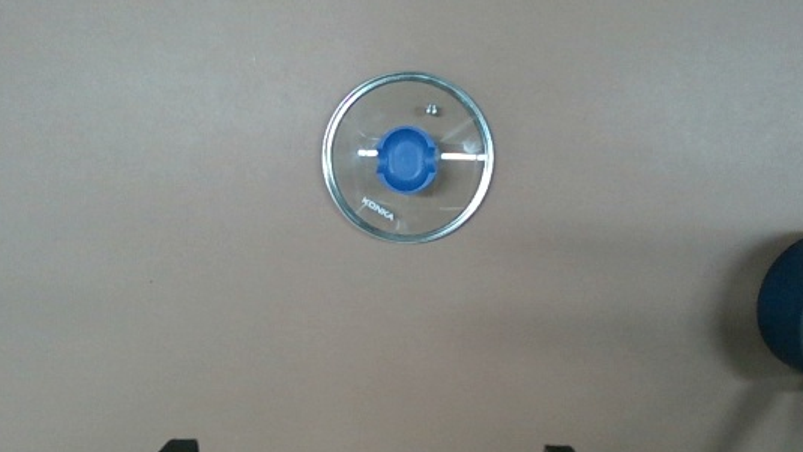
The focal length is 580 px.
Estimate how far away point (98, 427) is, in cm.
64.8
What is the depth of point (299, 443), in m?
0.649
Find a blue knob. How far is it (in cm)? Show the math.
Location: (406, 150)
Edge pixels: (407, 126), (407, 194)
Size in pixels = 194 - 126 = 68 px
Real size ≈ 6.2 cm
Depth = focal length × real size / size in pixels = 580 × 6.2 / 68 = 52.9 cm
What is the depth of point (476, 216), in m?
0.605
